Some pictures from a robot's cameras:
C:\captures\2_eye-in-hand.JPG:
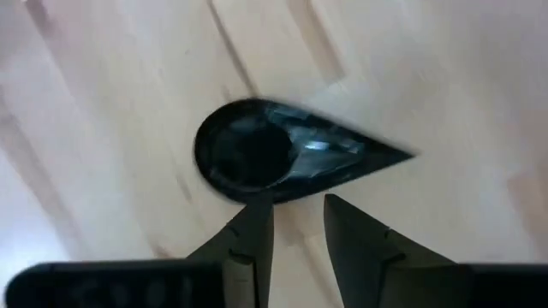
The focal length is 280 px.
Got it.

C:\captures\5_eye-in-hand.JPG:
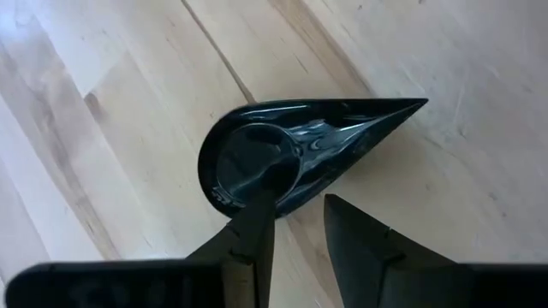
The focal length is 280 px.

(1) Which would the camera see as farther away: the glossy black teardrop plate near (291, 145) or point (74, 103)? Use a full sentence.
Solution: Given the glossy black teardrop plate near (291, 145) and point (74, 103), the farther one from the lens is point (74, 103).
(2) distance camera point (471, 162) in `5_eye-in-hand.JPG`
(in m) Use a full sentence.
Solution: The estimated depth of point (471, 162) in `5_eye-in-hand.JPG` from the camera is 0.103 meters.
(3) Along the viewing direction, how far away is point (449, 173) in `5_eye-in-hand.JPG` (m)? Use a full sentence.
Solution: Looking through the camera, point (449, 173) in `5_eye-in-hand.JPG` is about 0.105 meters away.
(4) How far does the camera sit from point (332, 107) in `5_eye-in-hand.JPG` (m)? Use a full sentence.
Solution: The range from the camera to point (332, 107) in `5_eye-in-hand.JPG` is 0.098 meters.
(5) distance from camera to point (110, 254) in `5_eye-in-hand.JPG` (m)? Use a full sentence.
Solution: Seen from the camera, point (110, 254) in `5_eye-in-hand.JPG` lies at a depth of 0.164 meters.
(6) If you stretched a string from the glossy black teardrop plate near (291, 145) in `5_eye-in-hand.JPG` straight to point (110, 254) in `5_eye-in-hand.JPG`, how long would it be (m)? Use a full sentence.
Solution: The distance of the glossy black teardrop plate near (291, 145) in `5_eye-in-hand.JPG` from point (110, 254) in `5_eye-in-hand.JPG` is about 0.135 meters.
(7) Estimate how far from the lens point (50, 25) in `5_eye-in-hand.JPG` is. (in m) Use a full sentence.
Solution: From where the picture was taken, point (50, 25) in `5_eye-in-hand.JPG` is about 0.174 meters away.
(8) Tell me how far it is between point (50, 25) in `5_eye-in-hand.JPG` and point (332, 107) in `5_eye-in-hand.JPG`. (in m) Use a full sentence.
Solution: The actual distance between point (50, 25) in `5_eye-in-hand.JPG` and point (332, 107) in `5_eye-in-hand.JPG` is close to 0.192 meters.
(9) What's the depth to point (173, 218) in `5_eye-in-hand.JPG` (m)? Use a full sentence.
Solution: Point (173, 218) in `5_eye-in-hand.JPG` is at a depth of 0.148 meters.
